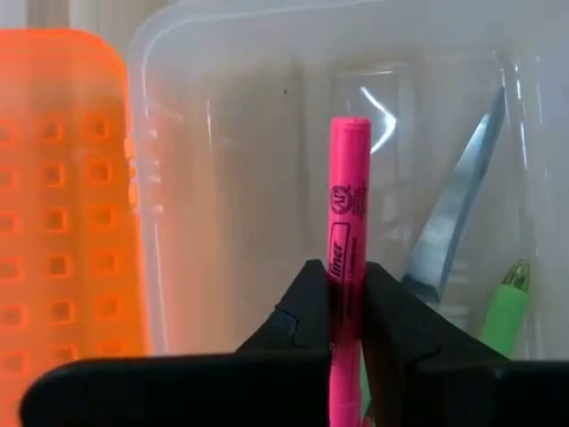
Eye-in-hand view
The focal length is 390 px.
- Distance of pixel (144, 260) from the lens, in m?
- About 0.146 m.
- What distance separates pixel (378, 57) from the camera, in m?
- About 0.136 m.
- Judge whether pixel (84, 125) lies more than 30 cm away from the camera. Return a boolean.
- False
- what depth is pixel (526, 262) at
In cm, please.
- About 12.7 cm.
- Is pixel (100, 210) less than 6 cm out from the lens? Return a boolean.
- False
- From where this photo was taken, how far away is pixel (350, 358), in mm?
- About 90 mm.
